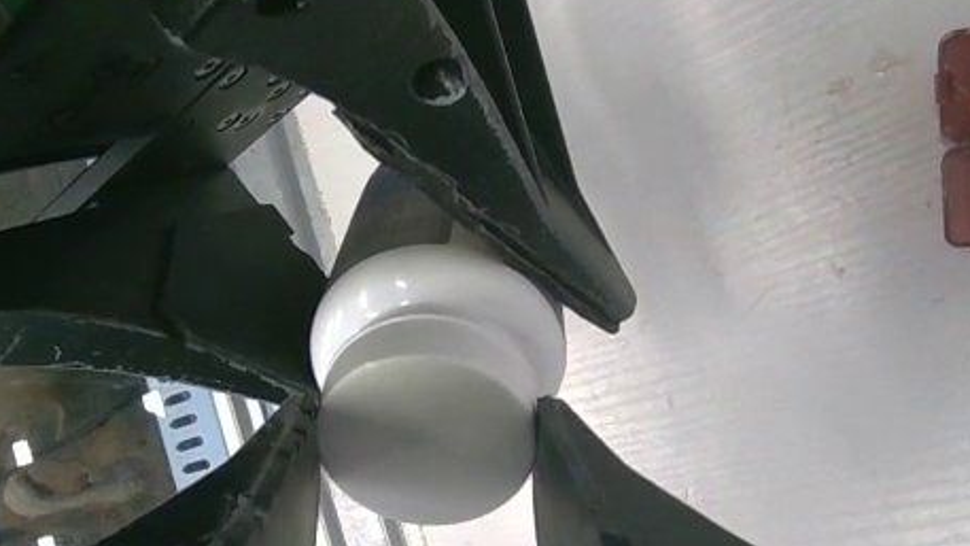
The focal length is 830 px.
In this image, is the white bottle at (438, 343) less than 8 millimetres from the tips of the fingers? True or false?
Answer:
False
